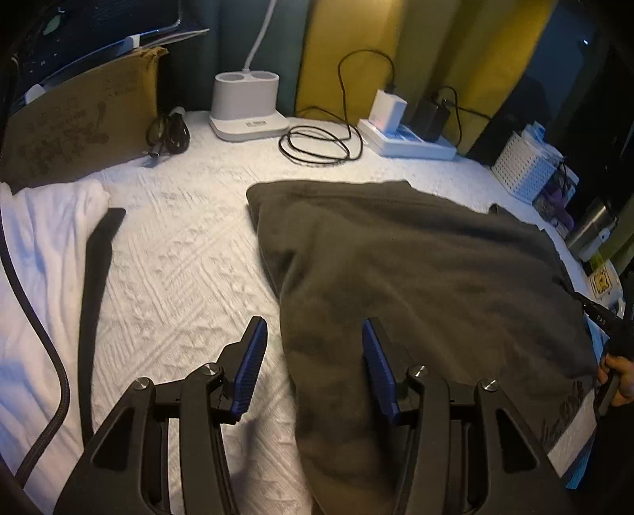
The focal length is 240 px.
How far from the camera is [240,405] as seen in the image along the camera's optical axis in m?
0.07

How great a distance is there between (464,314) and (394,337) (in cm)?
8.0

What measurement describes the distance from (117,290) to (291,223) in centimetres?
14.2

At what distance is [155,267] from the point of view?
6.02 inches

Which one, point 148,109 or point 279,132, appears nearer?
point 148,109

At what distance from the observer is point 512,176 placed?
13.86 inches

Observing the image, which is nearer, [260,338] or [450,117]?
[260,338]

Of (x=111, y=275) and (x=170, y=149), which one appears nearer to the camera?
(x=111, y=275)

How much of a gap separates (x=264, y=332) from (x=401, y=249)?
0.12m

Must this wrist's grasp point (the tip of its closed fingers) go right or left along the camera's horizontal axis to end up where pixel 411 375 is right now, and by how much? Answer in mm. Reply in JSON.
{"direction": "right", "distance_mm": 34}

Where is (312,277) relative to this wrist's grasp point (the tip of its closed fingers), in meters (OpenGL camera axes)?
(-0.001, 0.025, -0.016)

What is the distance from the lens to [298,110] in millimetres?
340

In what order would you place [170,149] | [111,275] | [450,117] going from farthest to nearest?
[450,117] → [170,149] → [111,275]

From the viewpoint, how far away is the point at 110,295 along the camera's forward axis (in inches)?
5.13

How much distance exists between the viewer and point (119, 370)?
10.6 centimetres

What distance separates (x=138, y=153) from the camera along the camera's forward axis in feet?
0.69

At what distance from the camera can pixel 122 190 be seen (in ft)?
0.61

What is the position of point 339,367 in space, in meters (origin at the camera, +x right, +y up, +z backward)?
(0.013, -0.056, -0.120)

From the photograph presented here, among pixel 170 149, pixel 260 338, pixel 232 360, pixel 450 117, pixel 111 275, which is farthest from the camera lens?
pixel 450 117

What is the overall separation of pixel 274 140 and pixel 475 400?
0.32m

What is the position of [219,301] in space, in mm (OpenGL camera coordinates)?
(-63, -27, -152)

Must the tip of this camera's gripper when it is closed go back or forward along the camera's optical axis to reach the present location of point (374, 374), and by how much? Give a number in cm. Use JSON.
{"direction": "back", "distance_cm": 3.6}

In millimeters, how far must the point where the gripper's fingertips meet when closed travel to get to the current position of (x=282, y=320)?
18

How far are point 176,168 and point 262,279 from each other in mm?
166

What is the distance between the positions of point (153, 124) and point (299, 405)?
0.30 m

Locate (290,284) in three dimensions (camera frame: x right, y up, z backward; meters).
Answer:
(-0.015, -0.014, -0.146)

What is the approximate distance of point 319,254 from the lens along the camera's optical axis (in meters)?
0.16
